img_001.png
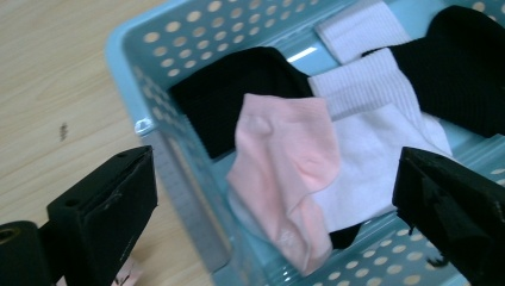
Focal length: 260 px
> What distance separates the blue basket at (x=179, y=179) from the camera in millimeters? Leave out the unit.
134
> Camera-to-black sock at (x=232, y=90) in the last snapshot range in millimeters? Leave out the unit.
220
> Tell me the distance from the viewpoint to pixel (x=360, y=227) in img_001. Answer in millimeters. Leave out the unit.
196
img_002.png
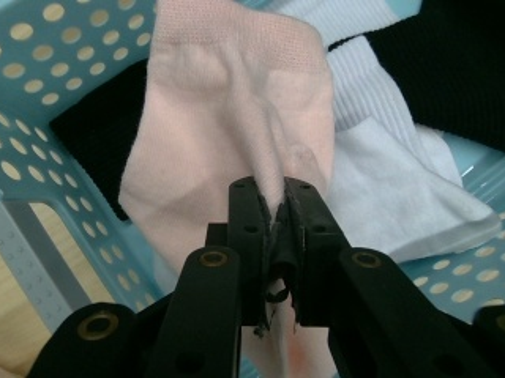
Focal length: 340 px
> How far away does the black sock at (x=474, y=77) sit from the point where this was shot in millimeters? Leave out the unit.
192
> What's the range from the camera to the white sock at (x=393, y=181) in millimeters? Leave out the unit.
179
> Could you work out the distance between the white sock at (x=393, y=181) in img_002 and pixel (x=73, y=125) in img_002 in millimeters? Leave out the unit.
177
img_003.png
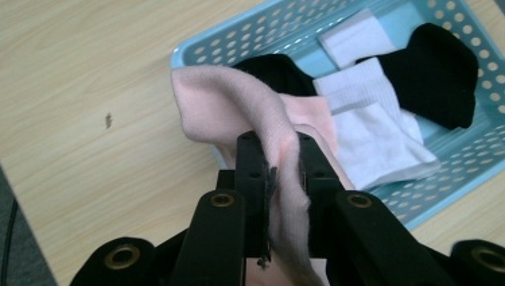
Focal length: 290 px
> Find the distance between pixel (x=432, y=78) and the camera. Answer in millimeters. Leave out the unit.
300
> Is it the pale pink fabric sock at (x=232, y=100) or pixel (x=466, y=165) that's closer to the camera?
pale pink fabric sock at (x=232, y=100)
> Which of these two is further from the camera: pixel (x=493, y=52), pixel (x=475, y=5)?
pixel (x=475, y=5)
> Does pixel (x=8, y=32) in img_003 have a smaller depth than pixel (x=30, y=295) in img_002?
no
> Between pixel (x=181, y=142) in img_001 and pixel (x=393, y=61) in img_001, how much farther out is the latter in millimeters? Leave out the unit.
33
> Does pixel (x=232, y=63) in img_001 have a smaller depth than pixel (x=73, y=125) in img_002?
no
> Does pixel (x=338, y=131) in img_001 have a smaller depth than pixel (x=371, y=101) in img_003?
yes
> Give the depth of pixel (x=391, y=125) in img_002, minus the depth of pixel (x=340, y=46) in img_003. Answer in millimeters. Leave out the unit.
-134
